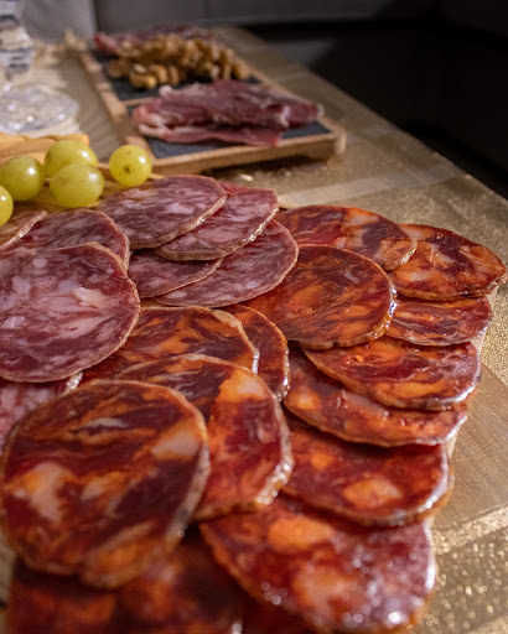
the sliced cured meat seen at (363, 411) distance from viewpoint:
11.9 in.
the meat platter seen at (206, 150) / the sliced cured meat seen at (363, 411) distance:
8.7 in.
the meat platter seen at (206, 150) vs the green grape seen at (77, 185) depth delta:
3.1 in.
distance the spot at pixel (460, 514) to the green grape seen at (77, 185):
8.4 in.
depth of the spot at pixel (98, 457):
11.1 in.
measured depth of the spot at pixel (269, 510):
10.8 in.
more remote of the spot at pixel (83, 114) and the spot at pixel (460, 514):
The spot at pixel (83, 114).
